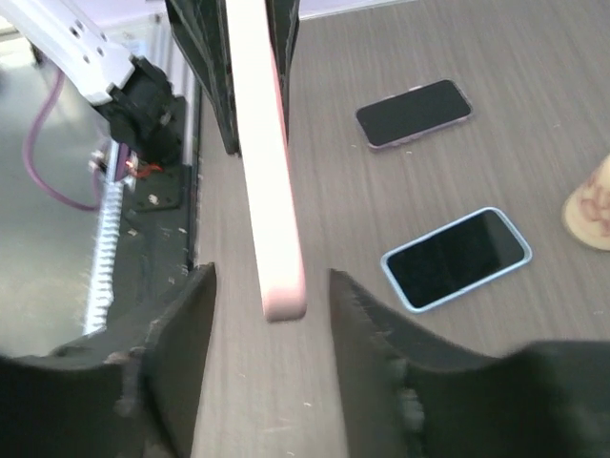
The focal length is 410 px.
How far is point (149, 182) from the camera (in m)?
0.579
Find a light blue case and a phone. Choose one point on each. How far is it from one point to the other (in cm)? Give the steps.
Light blue case: pixel (488, 209), depth ≈ 48.0 cm
Phone: pixel (459, 257), depth ≈ 46.1 cm
Gap across the image ≈ 6.9 cm
Depth gap = 48.0 − 46.1 = 1.9 cm
Straight-line distance = √(gap across the image² + depth gap²) = √(6.9² + 1.9²) = 7.2 cm
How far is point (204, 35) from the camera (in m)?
0.187
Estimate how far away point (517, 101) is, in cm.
54.9
